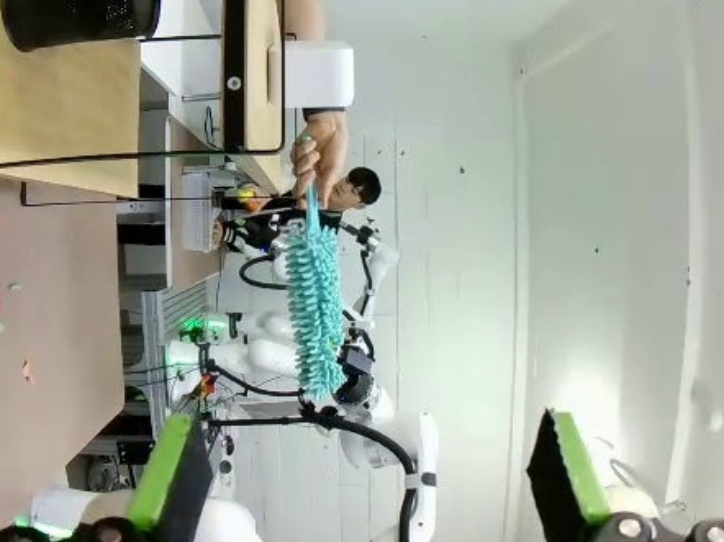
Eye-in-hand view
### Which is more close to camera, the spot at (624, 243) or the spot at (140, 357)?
Of the spot at (624, 243) and the spot at (140, 357), the shallower in depth is the spot at (140, 357).

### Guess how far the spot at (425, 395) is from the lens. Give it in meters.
The spot at (425, 395) is at a depth of 4.01 m.

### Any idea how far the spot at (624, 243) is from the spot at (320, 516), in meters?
The Euclidean distance from the spot at (624, 243) to the spot at (320, 516) measures 2.89 m.

